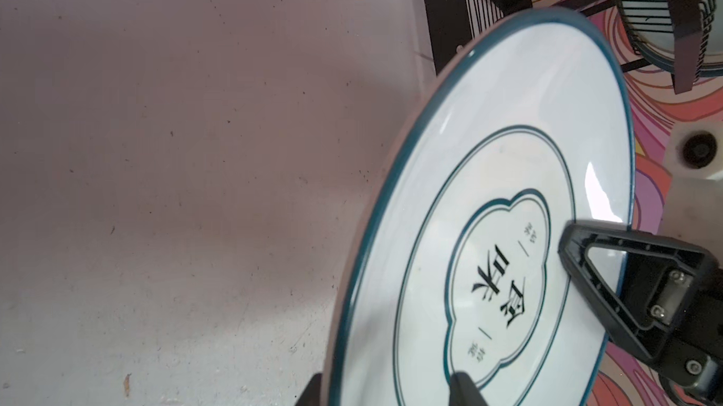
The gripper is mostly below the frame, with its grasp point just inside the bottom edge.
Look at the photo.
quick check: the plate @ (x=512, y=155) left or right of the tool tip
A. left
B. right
B. right
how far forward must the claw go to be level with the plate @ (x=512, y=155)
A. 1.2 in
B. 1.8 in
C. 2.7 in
C. 2.7 in
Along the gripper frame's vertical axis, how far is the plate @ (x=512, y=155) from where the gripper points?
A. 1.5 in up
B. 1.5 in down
A. 1.5 in up
